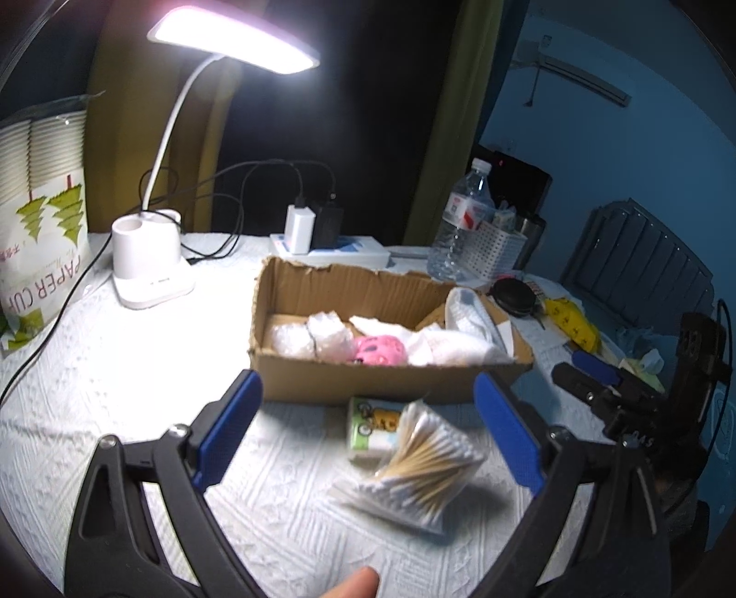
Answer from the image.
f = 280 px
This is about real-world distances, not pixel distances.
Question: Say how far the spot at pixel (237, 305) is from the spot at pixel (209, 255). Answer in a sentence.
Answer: They're about 11.1 cm apart.

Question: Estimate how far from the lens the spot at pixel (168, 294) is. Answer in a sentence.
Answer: It's roughly 25.5 cm from the lens.

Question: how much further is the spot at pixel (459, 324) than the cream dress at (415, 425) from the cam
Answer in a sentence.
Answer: The camera can't see the cream dress from here.

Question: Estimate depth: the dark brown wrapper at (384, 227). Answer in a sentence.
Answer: There isn't a dark brown wrapper in this view.

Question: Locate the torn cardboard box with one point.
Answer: (382, 382)

